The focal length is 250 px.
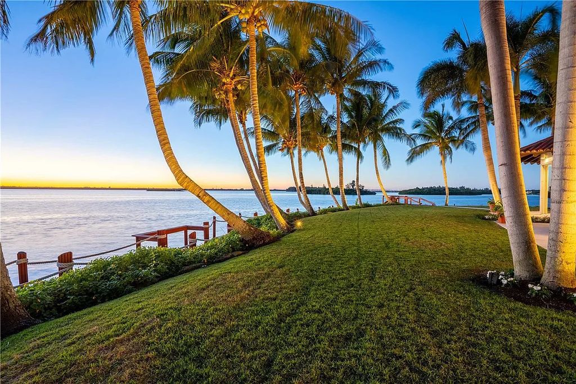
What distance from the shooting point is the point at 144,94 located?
7730mm

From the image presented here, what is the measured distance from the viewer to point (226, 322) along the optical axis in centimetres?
296

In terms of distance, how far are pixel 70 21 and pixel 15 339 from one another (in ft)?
22.0

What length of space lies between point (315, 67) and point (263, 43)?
4.74 meters

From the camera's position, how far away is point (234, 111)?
10.1 meters

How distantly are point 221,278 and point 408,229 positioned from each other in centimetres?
663

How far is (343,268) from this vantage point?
4.71 meters

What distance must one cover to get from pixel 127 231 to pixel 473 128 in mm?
26888

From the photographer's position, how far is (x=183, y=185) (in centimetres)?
634

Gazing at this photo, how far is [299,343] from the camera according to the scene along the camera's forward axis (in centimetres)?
249

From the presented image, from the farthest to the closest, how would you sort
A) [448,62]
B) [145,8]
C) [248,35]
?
1. [448,62]
2. [248,35]
3. [145,8]

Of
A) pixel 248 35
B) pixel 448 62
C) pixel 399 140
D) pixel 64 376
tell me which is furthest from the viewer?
pixel 399 140

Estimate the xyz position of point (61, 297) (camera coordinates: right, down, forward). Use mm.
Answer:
(-4119, 1914, 4520)

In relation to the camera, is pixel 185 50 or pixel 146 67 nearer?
pixel 146 67

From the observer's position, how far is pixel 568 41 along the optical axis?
10.0 feet

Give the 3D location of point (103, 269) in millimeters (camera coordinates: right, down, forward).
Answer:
(-4103, 1711, 5516)

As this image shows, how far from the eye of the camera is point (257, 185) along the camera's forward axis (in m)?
9.30

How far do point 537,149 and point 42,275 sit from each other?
19993 mm

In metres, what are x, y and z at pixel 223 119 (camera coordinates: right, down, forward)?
(-3.87, -4.33, 14.81)

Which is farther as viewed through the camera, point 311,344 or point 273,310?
point 273,310

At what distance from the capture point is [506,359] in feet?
7.06

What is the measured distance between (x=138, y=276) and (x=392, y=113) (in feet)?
68.8
